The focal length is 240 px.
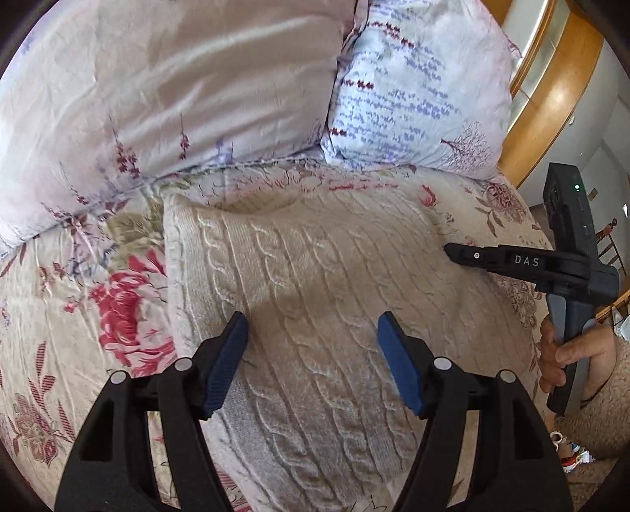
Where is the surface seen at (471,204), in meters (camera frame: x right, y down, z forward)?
(0.252, -0.085, 0.320)

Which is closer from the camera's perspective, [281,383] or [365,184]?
[281,383]

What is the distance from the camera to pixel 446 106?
23.9 cm

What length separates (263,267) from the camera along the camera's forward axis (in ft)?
0.450

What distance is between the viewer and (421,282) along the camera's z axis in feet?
0.545

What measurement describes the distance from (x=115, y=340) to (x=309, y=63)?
11.72 inches

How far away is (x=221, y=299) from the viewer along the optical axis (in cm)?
12.3

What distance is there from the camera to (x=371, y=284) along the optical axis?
0.150 m

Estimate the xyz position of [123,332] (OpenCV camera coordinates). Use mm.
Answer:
(-140, 54, 131)

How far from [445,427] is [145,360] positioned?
17.4 centimetres

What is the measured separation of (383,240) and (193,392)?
15.6 cm

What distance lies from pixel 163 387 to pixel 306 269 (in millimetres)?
101

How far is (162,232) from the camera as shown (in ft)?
0.594

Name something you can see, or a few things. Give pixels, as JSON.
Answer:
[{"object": "wooden headboard", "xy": [551, 98]}, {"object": "cream cable-knit sweater", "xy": [315, 276]}, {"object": "floral bedspread", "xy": [59, 314]}]

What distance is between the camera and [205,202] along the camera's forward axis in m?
0.209

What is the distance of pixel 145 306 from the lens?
0.147 meters

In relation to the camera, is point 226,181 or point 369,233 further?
point 226,181
